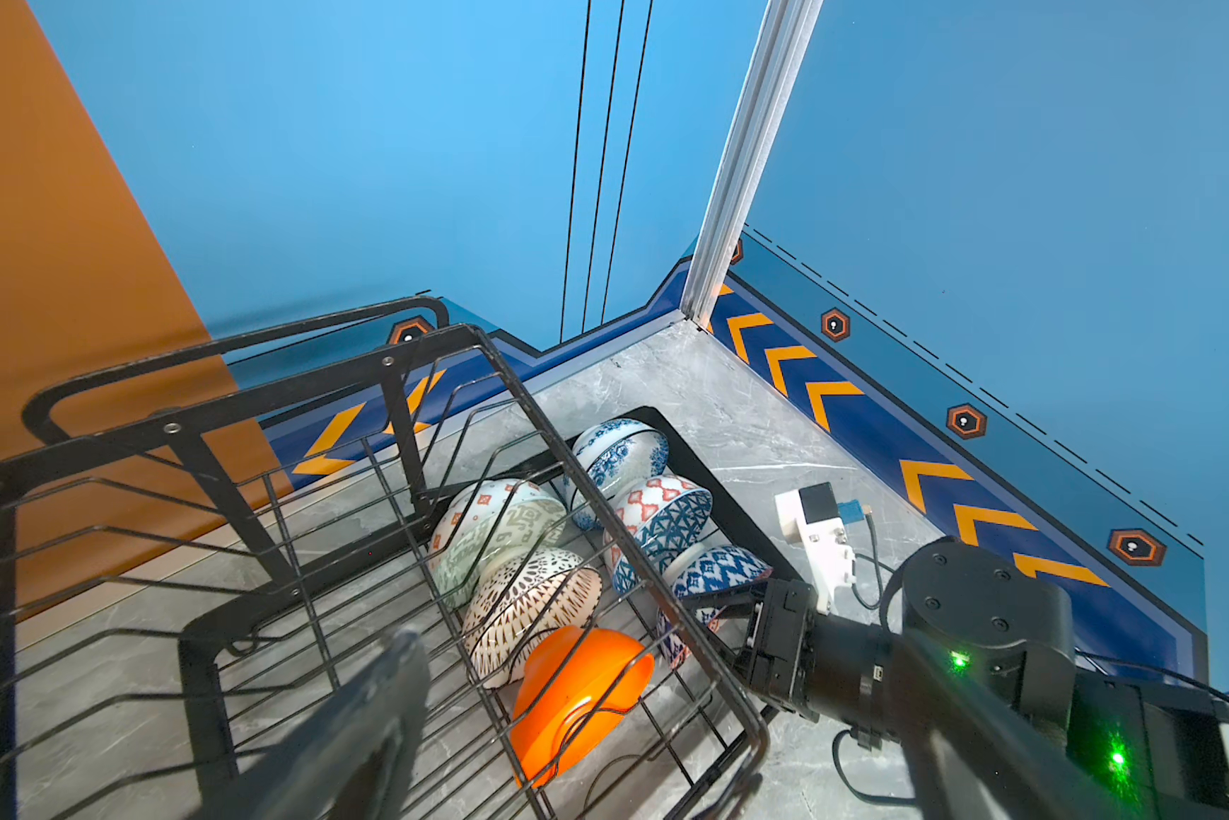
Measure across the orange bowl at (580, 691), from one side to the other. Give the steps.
Actual span: about 8.1 cm
Edges: (529, 657), (607, 736)
Apparent span = sqrt((607 - 529)^2 + (736 - 657)^2) = 111 px
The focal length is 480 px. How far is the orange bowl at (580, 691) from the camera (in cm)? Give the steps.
Distance from the camera = focal length * actual span / apparent span = 480 * 8.1 / 111 = 35.0 cm
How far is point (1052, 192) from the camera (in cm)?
45.5
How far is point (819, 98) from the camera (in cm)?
57.1
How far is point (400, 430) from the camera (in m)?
0.326
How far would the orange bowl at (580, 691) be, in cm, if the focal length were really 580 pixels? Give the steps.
Distance from the camera = focal length * actual span / apparent span = 580 * 8.1 / 111 = 42.3 cm
